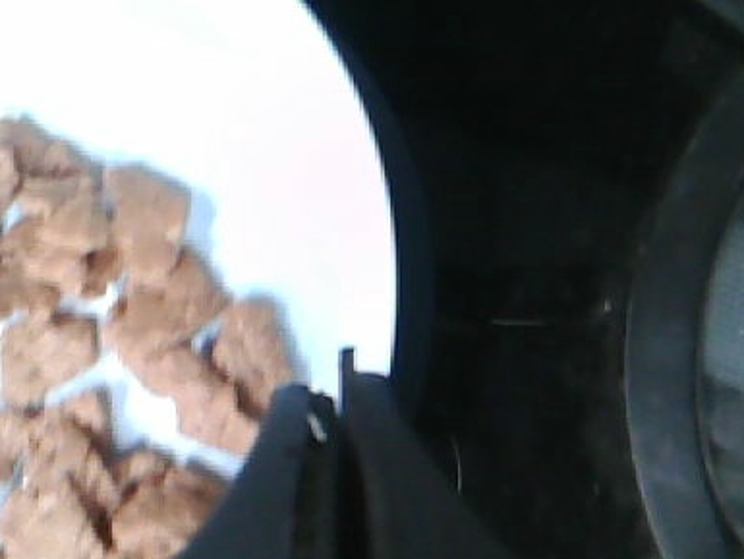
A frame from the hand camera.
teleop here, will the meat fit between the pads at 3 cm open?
Yes.
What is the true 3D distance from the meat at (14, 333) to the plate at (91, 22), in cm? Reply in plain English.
The distance is about 7.1 cm.
